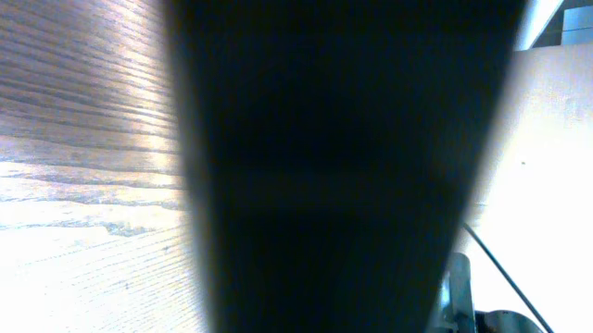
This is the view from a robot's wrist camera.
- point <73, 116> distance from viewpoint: 178 millimetres.
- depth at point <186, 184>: 258 millimetres.
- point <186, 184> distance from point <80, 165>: 86 millimetres.
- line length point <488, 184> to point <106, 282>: 888 millimetres.
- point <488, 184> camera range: 811 millimetres.
